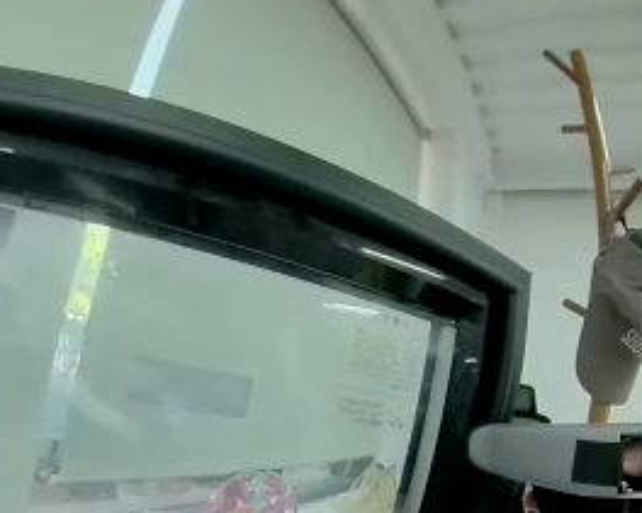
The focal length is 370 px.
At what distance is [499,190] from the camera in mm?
3371

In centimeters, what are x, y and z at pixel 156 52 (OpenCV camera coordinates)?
(-37.1, -53.1, 84.3)

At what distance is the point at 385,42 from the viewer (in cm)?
189.1

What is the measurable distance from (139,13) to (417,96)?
175.6 centimetres

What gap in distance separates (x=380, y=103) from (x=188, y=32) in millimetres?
1214

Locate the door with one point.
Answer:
(137, 373)

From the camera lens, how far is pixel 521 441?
0.507 feet

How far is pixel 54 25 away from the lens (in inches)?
24.63

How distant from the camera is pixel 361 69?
5.913 ft

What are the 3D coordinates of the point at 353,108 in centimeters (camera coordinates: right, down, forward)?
(15.8, -65.3, 168.7)

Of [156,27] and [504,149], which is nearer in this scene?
[156,27]

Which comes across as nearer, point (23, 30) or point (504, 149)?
point (23, 30)

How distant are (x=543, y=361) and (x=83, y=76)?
3.170 meters

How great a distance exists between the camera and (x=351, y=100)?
1.675 meters

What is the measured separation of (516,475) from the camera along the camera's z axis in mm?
153

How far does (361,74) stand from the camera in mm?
1795

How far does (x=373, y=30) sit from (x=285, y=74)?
31.62 inches
